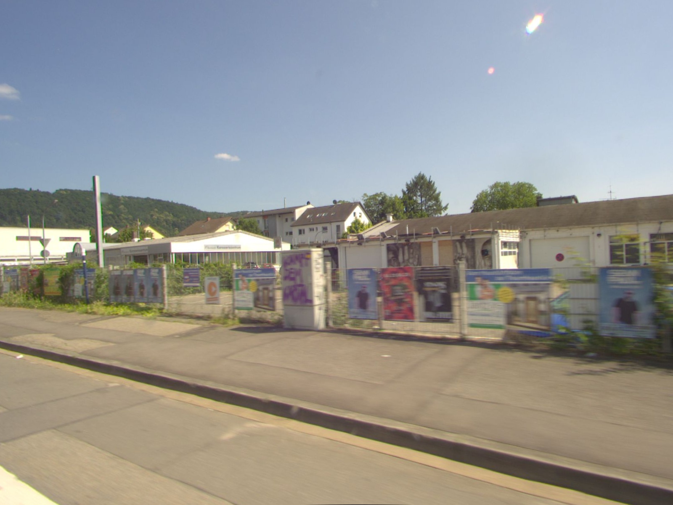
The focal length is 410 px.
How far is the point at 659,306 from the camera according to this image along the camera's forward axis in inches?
190

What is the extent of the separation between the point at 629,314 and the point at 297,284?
16.6 feet

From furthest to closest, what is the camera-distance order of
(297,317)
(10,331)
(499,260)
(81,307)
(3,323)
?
(499,260), (81,307), (3,323), (10,331), (297,317)

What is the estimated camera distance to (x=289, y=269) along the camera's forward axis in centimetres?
763

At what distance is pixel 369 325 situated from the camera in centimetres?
761

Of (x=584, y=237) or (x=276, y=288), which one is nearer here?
(x=276, y=288)

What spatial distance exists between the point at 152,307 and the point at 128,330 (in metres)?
2.42

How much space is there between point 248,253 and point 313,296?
52.4 metres

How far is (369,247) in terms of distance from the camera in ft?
97.8

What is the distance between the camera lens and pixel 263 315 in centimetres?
848

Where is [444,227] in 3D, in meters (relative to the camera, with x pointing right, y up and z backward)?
(9.92, 2.23, -37.27)

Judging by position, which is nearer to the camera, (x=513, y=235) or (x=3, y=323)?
(x=3, y=323)

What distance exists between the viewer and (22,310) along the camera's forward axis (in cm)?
1242

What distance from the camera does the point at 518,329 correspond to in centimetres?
572

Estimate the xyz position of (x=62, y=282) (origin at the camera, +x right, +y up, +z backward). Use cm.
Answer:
(-853, -90, -1334)

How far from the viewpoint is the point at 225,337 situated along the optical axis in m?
7.29

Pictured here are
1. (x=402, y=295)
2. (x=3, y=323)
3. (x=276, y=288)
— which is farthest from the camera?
(x=3, y=323)

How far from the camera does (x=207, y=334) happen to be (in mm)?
7605

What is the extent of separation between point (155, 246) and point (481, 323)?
167 feet

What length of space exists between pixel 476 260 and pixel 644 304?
20.9m

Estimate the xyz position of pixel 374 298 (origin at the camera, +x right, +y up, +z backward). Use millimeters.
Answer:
(660, -761, -7098)

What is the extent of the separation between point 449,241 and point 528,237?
8.03 meters

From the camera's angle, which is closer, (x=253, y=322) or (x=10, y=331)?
(x=253, y=322)
